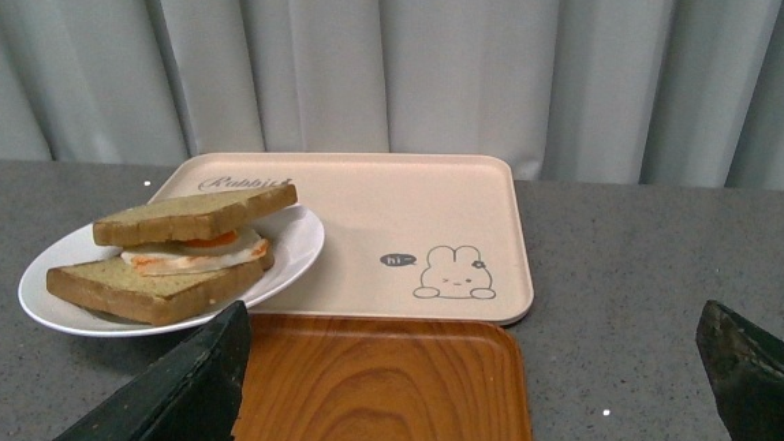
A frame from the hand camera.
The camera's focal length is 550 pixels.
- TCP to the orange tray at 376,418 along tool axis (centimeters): 15.4
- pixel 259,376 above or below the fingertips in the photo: below
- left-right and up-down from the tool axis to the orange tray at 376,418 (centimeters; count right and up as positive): (-3.6, -23.2)
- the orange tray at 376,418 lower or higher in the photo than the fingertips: lower
